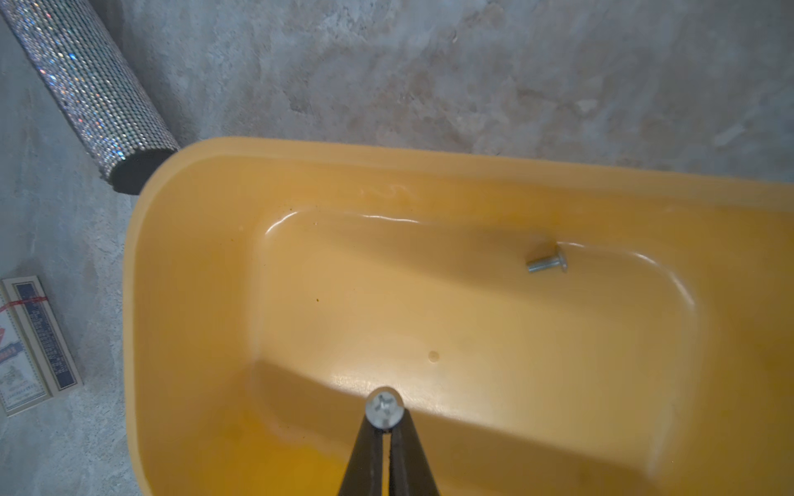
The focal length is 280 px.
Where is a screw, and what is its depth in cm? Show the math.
Pixel: (384, 410)
Opposite edges: (369, 421), (398, 396)
Apparent size = √((398 - 369)² + (421 - 396)²) = 38 px
True size ≈ 1.1 cm
Distance = focal length × true size / apparent size = 280 × 1.1 / 38 = 8.1 cm
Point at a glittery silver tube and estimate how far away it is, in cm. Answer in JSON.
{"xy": [78, 60], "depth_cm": 14.5}
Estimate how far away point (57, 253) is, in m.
0.22
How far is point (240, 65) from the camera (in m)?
0.16
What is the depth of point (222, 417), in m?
0.16
